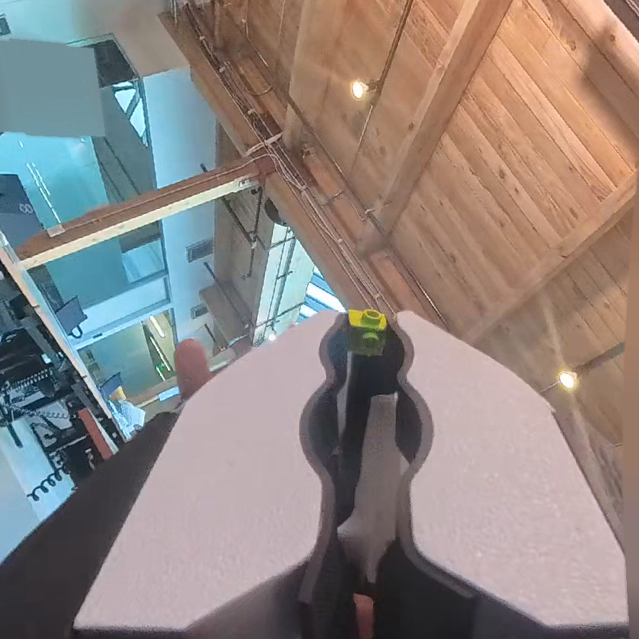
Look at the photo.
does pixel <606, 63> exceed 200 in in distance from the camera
Nope.
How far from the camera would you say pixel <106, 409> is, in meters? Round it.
Estimated at 5.06 m.
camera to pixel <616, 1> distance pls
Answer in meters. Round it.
It's roughly 2.13 m from the lens.
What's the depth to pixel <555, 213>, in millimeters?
The camera is 3349 mm from pixel <555, 213>.
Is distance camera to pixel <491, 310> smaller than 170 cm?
Nope.
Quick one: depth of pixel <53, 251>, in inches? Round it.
Depth: 190 in.
